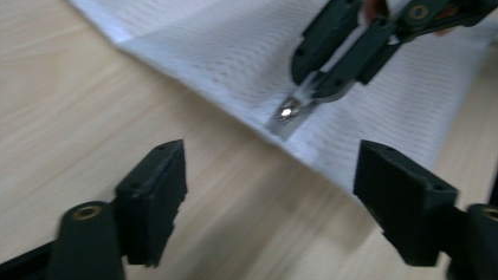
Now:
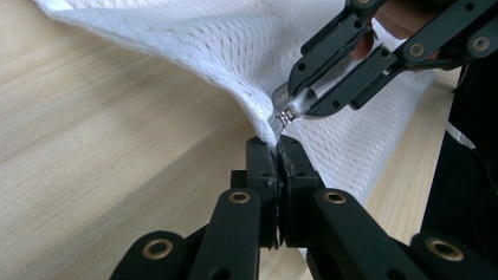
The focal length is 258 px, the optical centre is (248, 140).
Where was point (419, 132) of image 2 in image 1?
[481, 98]
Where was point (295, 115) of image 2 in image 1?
moved
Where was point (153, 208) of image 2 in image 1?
[202, 182]
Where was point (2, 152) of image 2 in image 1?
[92, 144]
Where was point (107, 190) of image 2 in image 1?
hidden
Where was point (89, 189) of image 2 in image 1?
hidden
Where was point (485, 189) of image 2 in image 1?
out of view
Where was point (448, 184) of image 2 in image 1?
out of view
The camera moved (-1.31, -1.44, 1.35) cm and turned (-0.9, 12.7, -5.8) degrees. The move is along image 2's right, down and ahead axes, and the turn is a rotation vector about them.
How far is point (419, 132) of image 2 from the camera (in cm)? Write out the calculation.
Match in image 1: (481, 98)
Lens distortion: small
With the camera's turn undone = (481, 98) rotated by (0.9, -12.7, 5.8) degrees = (396, 118)
Shift in x = 396 - 419 = -23 px
Pixels from centre = 396 - 248 = 148 px
Depth = (focal length * move right - pixels from centre * move ahead) / shift = (258 * (-1.31) - 148 * 1.35) / (-23) = (-337.98 - 199.8) / (-23) = -537.78 / (-23) = 23.4 cm
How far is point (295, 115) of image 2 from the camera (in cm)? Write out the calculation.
Match in image 1: it moved, so can't triangulate
Estimated depth ≈ 10.6 cm
